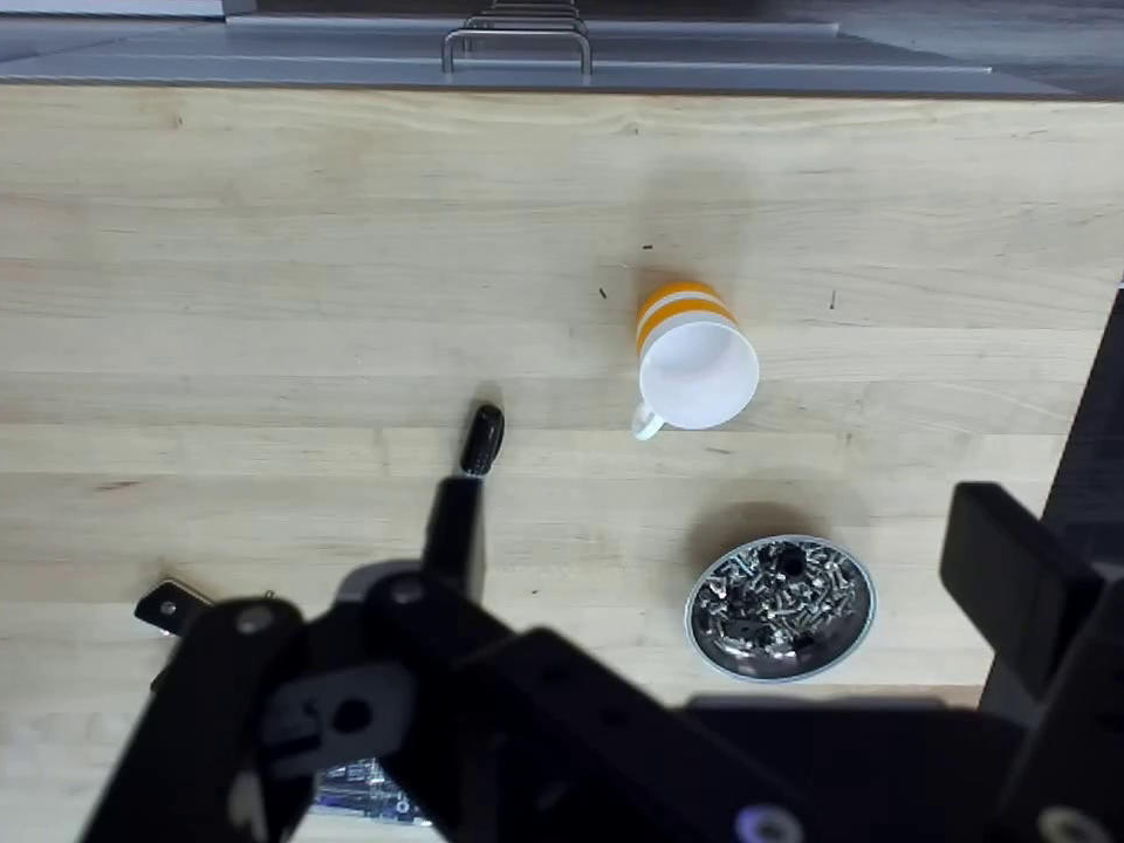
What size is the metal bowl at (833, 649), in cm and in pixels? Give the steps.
Physical size ≈ 14.7 cm
Edges: (685, 608), (872, 608)
Apparent size = 872 - 685 = 187 px
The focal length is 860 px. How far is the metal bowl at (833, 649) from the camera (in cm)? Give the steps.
Distance from the camera = focal length × physical size / apparent size = 860 × 14.7 / 187 = 67.6 cm
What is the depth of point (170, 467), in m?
0.65
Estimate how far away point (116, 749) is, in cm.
80.1
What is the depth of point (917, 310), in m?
0.59
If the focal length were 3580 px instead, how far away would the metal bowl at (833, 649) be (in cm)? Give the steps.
Distance from the camera = focal length × physical size / apparent size = 3580 × 14.7 / 187 = 281.4 cm
